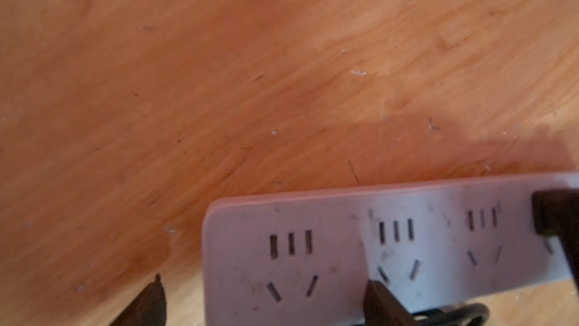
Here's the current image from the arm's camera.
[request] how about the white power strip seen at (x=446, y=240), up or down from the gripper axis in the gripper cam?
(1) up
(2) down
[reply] (1) up
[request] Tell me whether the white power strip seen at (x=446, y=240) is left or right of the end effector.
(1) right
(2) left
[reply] (1) right
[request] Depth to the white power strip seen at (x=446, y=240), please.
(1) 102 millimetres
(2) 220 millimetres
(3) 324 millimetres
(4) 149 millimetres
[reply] (1) 102 millimetres
